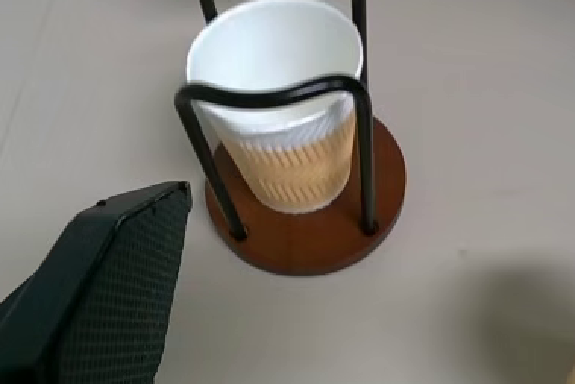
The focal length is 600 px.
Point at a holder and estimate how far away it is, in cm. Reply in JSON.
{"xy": [319, 243], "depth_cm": 30.3}
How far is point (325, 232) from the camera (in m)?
0.306
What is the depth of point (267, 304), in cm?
29.8
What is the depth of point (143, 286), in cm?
8.2
